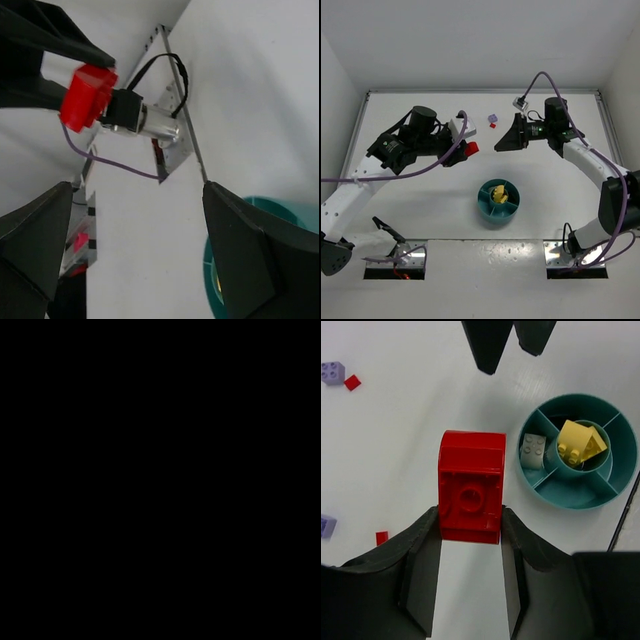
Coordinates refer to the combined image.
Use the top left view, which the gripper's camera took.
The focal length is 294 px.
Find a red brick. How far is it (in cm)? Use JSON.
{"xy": [87, 96], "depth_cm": 17.2}
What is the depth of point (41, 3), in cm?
22.5
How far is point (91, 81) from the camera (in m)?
0.17
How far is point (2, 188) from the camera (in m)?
1.30
